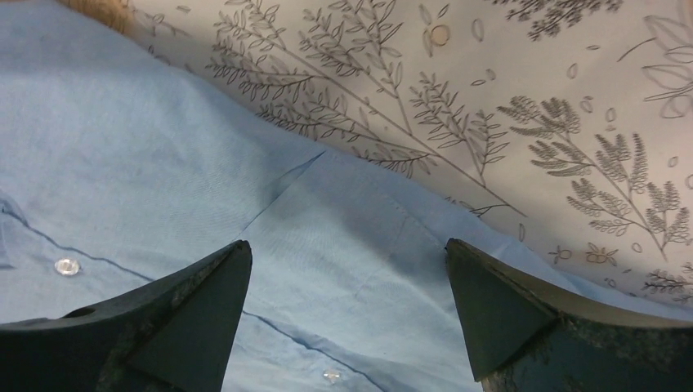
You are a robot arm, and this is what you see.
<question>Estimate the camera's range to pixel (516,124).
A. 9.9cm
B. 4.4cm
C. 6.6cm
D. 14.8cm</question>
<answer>D</answer>
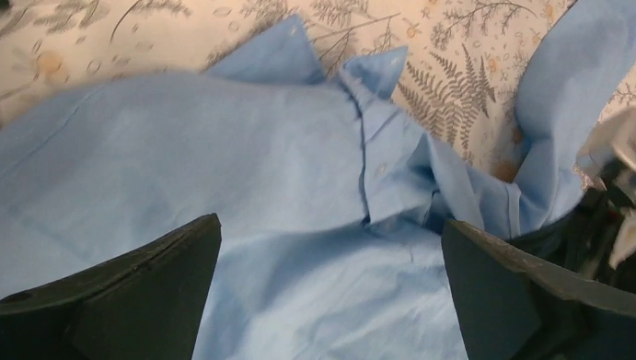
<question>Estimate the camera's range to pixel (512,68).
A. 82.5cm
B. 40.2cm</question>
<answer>B</answer>
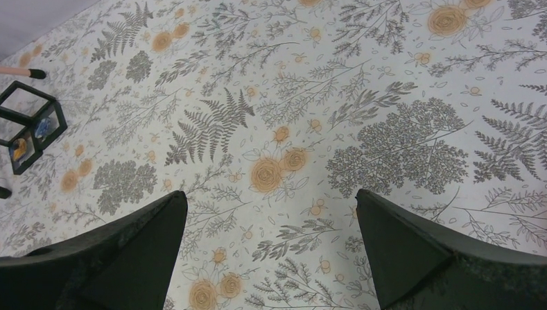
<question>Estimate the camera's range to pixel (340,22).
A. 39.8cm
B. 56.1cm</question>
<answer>A</answer>
